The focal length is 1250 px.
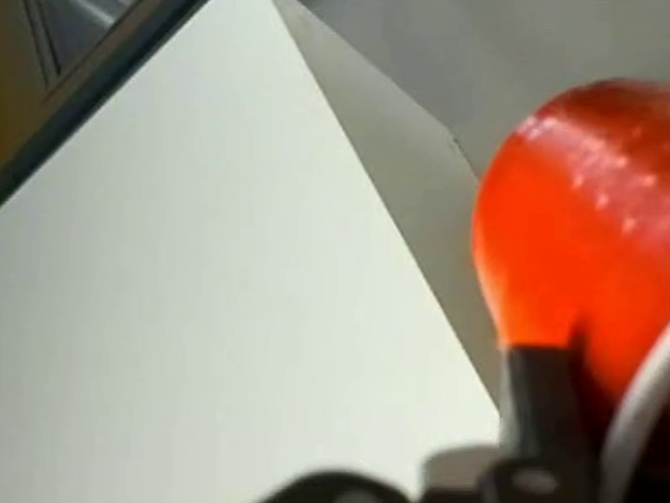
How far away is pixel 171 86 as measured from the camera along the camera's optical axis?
3.054 feet

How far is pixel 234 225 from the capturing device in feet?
2.701

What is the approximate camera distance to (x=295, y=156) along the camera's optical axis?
0.815m

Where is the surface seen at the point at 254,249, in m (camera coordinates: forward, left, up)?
(0.801, 0.052, 0.001)

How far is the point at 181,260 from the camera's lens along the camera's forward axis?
842mm

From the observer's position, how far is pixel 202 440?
76.2cm

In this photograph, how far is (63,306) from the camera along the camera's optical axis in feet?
2.955

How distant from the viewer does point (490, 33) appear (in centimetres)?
111.3

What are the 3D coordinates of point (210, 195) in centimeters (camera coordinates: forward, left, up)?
(85.2, 8.5, 3.8)

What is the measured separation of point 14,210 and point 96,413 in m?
0.231

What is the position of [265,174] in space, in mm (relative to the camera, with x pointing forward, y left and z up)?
(827, 46, 50)

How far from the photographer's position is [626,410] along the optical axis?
0.469 ft

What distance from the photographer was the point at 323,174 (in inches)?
31.23
